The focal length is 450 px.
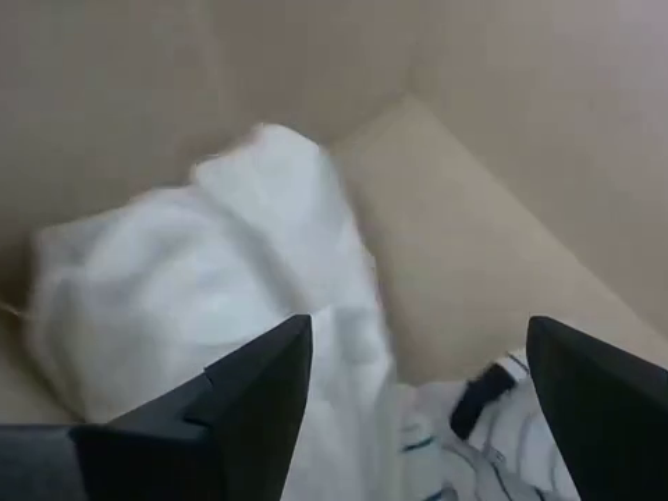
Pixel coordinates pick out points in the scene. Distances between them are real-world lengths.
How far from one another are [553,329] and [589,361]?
1.5cm

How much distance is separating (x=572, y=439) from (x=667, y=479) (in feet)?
0.079

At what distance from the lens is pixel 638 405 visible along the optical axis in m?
0.062

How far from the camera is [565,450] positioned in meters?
0.082

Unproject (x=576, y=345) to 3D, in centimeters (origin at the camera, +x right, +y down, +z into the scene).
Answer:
(4.5, 1.8, 8.0)

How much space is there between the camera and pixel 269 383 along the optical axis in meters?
0.076

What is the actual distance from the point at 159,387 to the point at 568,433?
167 mm

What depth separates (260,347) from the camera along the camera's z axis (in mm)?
84

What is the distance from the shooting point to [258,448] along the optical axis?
72 millimetres

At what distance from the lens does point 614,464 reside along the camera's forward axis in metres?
0.067

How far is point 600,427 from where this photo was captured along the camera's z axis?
71 mm

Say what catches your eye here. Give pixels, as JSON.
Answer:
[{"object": "white garment", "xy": [209, 280]}, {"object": "striped scrap", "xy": [500, 419]}]

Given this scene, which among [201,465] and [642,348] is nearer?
[201,465]

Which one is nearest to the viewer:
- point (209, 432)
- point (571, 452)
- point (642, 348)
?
point (209, 432)

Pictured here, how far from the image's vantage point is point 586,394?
0.074m

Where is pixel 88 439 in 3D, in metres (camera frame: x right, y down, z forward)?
(-0.019, 0.015, 0.037)

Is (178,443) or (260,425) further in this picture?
(260,425)

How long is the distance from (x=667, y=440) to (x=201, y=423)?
6.2cm
